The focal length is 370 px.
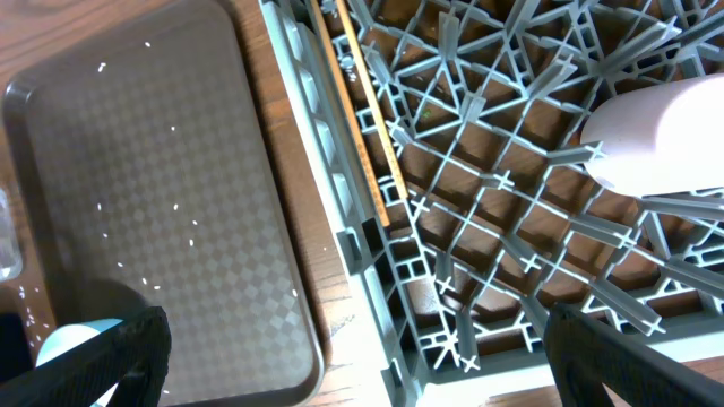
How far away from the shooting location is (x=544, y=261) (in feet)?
0.936

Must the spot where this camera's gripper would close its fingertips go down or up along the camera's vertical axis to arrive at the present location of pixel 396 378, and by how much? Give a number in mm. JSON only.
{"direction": "down", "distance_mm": 87}

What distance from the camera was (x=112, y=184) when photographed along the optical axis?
39.4 cm

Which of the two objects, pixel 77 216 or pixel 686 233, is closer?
pixel 686 233

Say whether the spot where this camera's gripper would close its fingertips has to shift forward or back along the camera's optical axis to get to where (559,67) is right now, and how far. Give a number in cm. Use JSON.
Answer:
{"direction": "forward", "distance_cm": 12.2}

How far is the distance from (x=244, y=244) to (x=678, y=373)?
0.345 m

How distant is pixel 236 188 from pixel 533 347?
0.301 meters

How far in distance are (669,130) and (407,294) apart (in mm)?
218

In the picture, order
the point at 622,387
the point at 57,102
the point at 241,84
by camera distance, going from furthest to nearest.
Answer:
the point at 57,102 → the point at 241,84 → the point at 622,387

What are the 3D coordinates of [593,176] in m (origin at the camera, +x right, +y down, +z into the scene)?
(0.174, -0.018, 0.269)

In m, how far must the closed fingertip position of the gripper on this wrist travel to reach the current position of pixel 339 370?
0.288

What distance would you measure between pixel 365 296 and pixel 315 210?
12.9 centimetres

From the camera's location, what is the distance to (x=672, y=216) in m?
0.276

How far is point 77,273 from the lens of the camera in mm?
414

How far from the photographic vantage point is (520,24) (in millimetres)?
267

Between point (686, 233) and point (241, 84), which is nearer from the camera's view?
point (686, 233)

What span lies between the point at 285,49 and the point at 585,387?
0.775 ft

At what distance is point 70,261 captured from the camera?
415 millimetres

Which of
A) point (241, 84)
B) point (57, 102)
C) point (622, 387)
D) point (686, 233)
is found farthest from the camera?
point (57, 102)

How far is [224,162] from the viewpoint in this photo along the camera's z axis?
0.363 m

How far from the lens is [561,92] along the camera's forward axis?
0.285m

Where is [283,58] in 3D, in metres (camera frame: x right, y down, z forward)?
(-0.050, -0.095, 0.242)

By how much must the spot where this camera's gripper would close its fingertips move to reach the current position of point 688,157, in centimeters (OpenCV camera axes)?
(17.0, -5.7, 9.2)

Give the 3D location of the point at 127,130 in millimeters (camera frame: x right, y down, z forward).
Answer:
(-245, -75, 386)

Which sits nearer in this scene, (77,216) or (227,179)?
(227,179)

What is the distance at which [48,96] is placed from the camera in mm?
407

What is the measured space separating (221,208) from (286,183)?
74 millimetres
